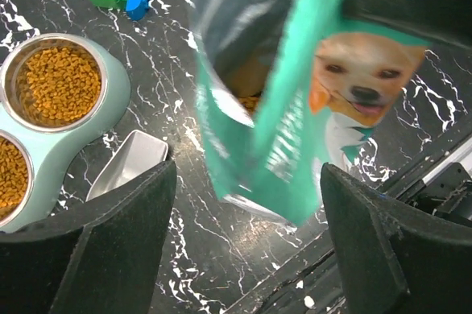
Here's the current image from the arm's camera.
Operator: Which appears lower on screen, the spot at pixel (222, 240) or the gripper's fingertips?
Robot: The spot at pixel (222, 240)
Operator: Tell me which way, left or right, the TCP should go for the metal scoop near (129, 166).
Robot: Left
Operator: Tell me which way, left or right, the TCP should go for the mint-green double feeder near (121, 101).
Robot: Left
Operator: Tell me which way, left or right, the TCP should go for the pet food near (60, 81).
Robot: Left
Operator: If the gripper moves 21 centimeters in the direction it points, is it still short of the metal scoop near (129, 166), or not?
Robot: No
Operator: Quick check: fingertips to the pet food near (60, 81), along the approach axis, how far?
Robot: Around 24 centimeters
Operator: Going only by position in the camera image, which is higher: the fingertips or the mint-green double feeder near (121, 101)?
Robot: The mint-green double feeder near (121, 101)
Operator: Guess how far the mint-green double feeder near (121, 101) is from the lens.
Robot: Around 45 centimeters
